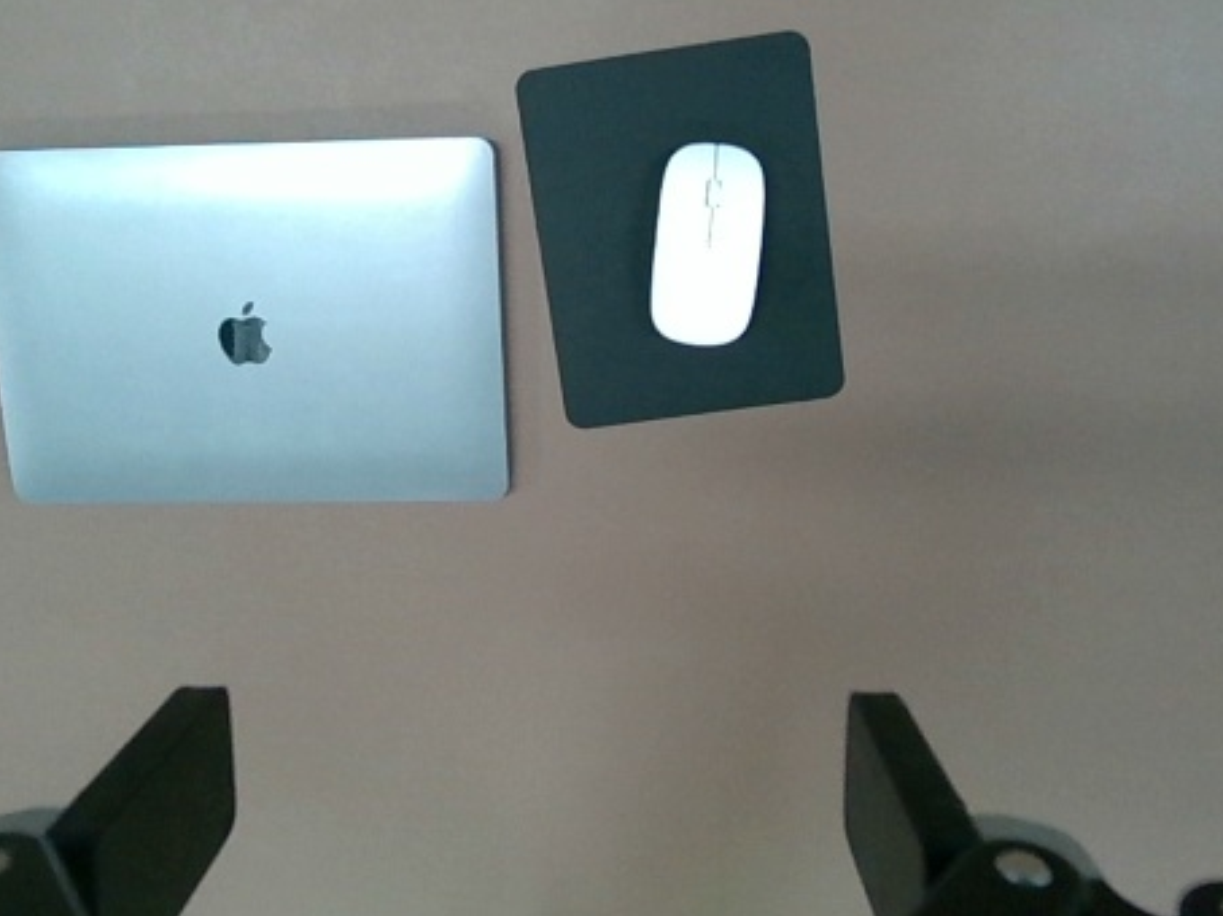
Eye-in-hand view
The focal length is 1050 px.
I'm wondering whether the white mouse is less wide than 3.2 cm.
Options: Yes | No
No
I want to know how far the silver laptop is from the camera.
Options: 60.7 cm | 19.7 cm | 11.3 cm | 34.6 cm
60.7 cm
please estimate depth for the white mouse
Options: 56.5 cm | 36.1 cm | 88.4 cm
56.5 cm
